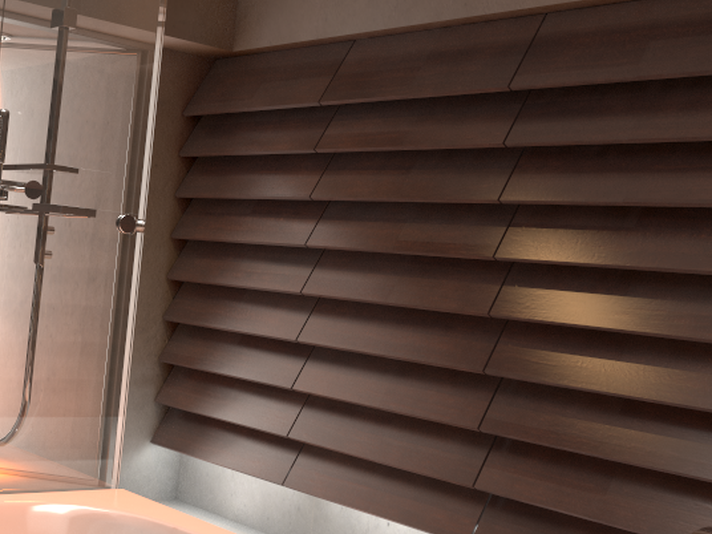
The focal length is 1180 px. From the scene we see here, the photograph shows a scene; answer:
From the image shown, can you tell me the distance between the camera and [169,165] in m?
5.37

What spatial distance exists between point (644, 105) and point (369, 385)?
1460 mm

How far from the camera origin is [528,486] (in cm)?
378

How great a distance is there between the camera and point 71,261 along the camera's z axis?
2609 mm

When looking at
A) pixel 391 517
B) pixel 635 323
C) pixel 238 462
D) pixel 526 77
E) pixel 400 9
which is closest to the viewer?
pixel 635 323

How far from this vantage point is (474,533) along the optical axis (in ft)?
12.9

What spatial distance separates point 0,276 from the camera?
8.19ft

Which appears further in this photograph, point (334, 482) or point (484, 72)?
point (334, 482)

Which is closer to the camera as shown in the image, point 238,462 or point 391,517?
point 391,517

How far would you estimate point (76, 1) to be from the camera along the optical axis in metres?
2.58

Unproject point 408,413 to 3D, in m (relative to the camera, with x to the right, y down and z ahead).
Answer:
(0.18, 0.51, 4.16)

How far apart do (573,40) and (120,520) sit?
2237mm

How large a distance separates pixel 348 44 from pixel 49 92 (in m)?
2.39

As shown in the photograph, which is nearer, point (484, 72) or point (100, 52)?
point (100, 52)

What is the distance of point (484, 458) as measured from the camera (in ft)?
13.0

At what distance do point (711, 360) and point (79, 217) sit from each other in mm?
1842

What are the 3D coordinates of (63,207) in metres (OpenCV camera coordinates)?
(-0.65, -0.13, 2.59)

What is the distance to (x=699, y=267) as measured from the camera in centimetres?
337

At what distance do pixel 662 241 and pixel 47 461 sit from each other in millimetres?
1897

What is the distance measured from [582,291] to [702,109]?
26.3 inches

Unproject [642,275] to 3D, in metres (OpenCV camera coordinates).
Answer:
(0.86, 0.02, 3.61)

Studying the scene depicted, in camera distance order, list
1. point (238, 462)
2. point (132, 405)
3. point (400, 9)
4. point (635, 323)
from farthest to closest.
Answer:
point (132, 405) → point (238, 462) → point (400, 9) → point (635, 323)

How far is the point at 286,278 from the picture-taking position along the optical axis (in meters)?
4.77
